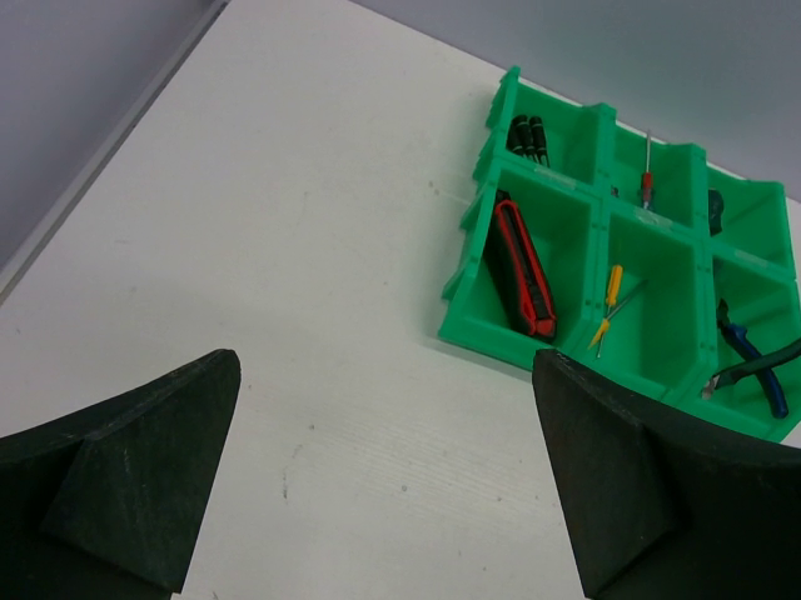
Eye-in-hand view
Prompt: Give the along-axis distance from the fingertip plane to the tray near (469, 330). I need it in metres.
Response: 0.176 m.

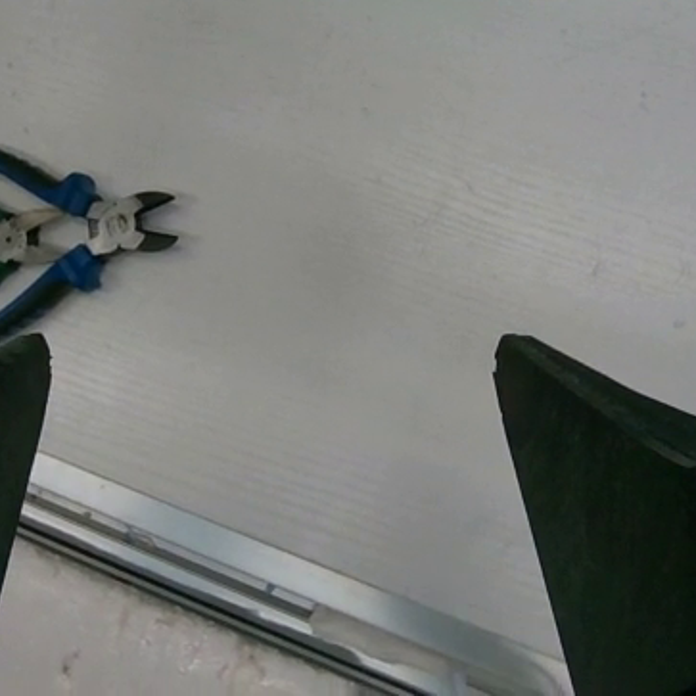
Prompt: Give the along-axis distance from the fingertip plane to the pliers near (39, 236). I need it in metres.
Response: 0.160 m.

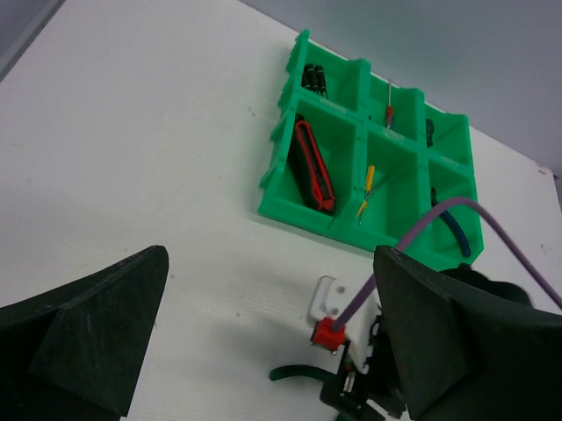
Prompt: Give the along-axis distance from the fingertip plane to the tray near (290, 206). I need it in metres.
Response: 0.214 m.

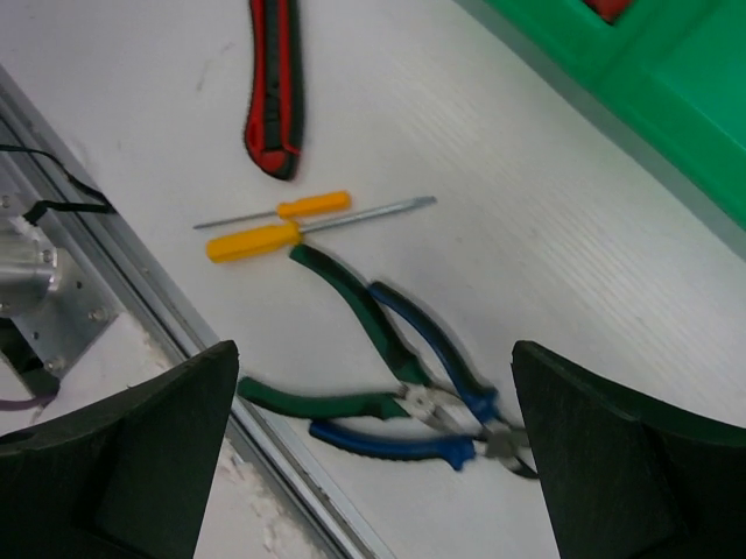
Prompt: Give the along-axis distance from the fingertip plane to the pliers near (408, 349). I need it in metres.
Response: 0.080 m.

